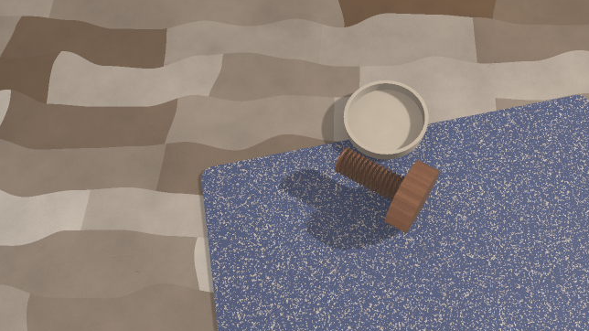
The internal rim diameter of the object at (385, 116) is 59 mm.
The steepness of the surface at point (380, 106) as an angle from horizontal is 0 deg.
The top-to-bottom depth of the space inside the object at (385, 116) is 8 mm.
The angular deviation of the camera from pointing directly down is 26 deg.
